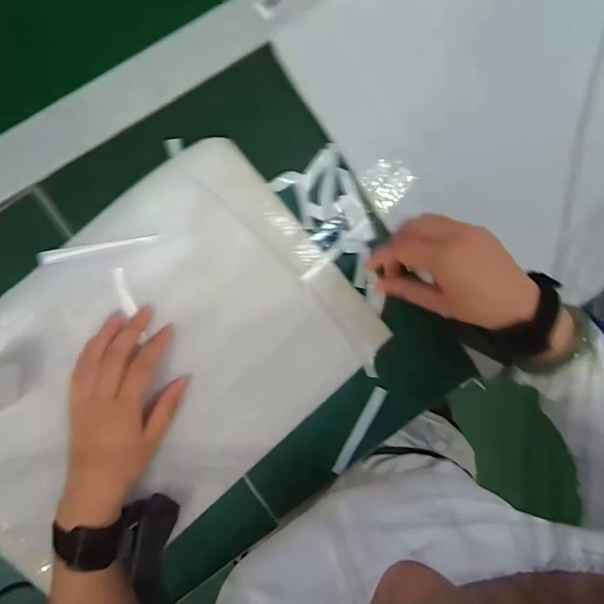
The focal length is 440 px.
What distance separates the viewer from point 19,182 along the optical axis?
0.432 metres

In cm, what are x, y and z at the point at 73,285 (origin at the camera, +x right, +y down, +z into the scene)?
(-20.6, -1.5, 39.6)

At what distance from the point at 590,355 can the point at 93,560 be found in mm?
433

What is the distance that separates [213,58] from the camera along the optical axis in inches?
16.88

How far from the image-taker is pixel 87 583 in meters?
0.377

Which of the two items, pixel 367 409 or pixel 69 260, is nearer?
pixel 69 260

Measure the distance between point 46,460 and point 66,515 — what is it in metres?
0.066

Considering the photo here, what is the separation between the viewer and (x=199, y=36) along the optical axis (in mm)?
421

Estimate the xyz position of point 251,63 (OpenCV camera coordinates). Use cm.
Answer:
(-4.9, -23.3, 43.0)

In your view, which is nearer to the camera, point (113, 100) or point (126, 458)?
point (126, 458)

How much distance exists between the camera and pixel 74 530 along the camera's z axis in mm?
357

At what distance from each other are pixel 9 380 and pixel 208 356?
17.3 cm

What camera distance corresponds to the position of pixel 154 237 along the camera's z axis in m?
0.406

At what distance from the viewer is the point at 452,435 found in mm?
545

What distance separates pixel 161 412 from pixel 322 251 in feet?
0.698

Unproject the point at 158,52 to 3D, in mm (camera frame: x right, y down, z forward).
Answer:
(-135, -235, 415)

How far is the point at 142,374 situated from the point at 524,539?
32.0cm

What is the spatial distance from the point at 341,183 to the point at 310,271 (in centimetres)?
9.7

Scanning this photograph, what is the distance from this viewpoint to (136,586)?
0.394 m

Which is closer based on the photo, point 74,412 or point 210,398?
point 74,412

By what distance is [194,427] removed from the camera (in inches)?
16.54
